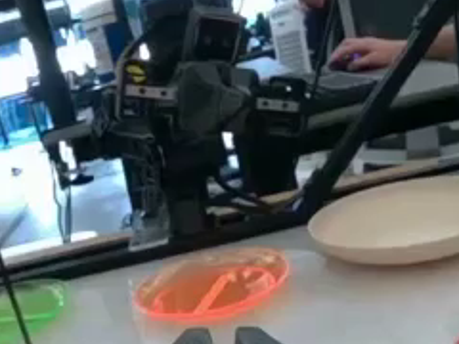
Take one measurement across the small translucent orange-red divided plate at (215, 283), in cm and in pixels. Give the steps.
Real size ≈ 15.3 cm
Edge pixels: (134, 299), (287, 274)
Size in pixels = sqrt((287 - 134)^2 + (299 - 274)^2) = 155 px
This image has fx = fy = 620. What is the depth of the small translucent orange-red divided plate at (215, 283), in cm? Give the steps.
Depth = focal length * real size / size in pixels = 620 * 15.3 / 155 = 61.2 cm
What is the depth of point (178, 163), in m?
0.74
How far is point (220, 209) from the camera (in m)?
0.83
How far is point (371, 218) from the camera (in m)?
0.67
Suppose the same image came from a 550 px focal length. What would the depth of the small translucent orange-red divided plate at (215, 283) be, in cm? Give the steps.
Depth = focal length * real size / size in pixels = 550 * 15.3 / 155 = 54.3 cm
